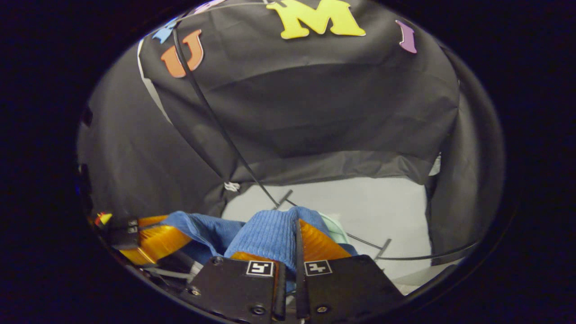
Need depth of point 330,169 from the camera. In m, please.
1.088
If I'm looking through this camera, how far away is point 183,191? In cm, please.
81.9
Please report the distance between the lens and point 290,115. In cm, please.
69.3
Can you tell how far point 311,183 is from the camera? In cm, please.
114.6
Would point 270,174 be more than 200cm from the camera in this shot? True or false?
False.
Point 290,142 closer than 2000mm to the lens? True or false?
True.
